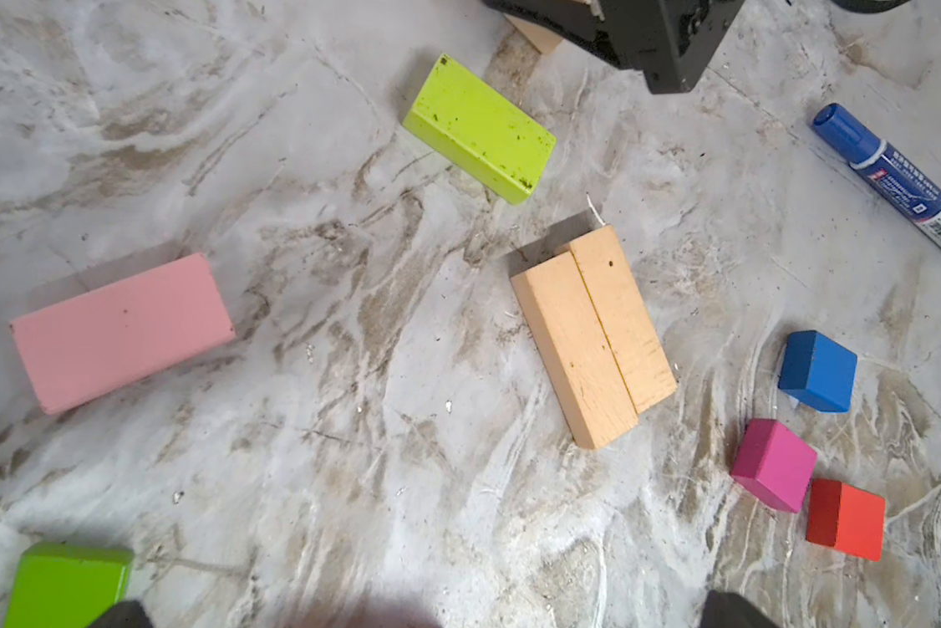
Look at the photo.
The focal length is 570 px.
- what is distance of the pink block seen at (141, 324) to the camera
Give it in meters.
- about 0.185 meters
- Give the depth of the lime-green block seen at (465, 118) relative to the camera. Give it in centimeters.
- about 23.3 centimeters
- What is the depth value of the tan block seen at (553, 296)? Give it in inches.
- about 9.3 inches
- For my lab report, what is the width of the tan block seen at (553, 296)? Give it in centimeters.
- about 2.8 centimeters
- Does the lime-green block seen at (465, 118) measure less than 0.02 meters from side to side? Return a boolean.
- false
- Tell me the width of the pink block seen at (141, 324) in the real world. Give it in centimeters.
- about 3.0 centimeters
